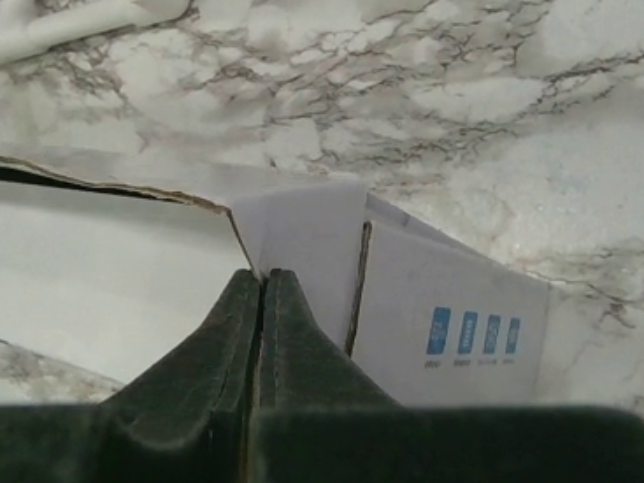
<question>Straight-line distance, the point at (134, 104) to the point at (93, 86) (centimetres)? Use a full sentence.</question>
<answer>A string stretched from the point at (134, 104) to the point at (93, 86) would measure 5.4 cm.</answer>
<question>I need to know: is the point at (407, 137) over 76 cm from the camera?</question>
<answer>no</answer>
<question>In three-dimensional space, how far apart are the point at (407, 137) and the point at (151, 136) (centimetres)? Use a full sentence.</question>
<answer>The estimated distance from the point at (151, 136) to the point at (407, 137) is 21.2 cm.</answer>
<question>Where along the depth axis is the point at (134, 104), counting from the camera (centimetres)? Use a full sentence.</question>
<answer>The camera is separated from the point at (134, 104) by 53.4 cm.</answer>
